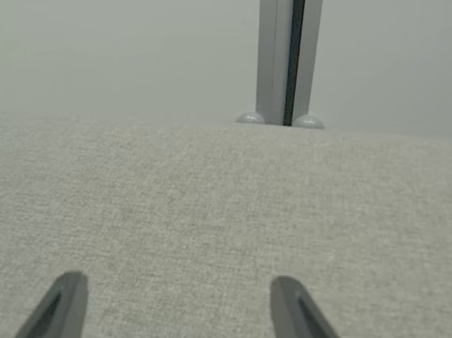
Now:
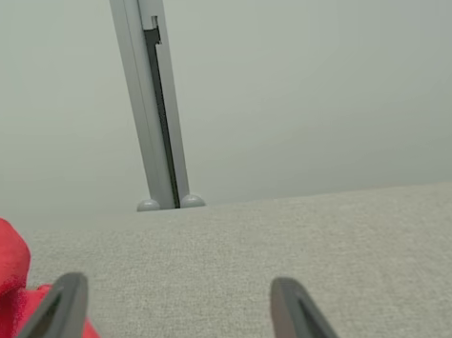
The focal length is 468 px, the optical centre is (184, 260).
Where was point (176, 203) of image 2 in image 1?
[287, 120]
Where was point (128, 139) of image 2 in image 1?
[245, 23]
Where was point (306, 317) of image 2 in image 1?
on the gripper
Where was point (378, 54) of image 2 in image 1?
out of view
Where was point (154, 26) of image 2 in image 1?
out of view
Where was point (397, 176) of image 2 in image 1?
out of view
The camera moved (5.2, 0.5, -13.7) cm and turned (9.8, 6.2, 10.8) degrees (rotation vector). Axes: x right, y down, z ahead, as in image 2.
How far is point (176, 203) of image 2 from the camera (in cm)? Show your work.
In image 1: (287, 120)
Lens distortion: small
Without the rotation = (287, 120) rotated by (-9.8, -6.2, -10.8) degrees = (213, 194)
Parallax in x = 213 − 176 = 37 px
Pixels from centre = 213 − 184 = 29 px
Depth = (focal length × move right − pixels from centre × move ahead) ÷ parallax = (468 × 5.2 − 29 × (-13.7)) ÷ 37 = (2433.6 − (-397.3)) ÷ 37 = 2830.9 ÷ 37 = 76.5 cm
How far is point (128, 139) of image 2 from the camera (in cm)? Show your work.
In image 1: (245, 23)
Lens distortion: small
Without the rotation = (245, 23) rotated by (-9.8, -6.2, -10.8) degrees = (157, 115)
Parallax in x = 157 − 128 = 29 px
Pixels from centre = 157 − 184 = -27 px
Depth = (focal length × move right − pixels from centre × move ahead) ÷ parallax = (468 × 5.2 − (-27) × (-13.7)) ÷ 29 = (2433.6 − 369.9) ÷ 29 = 2063.7 ÷ 29 = 71.2 cm
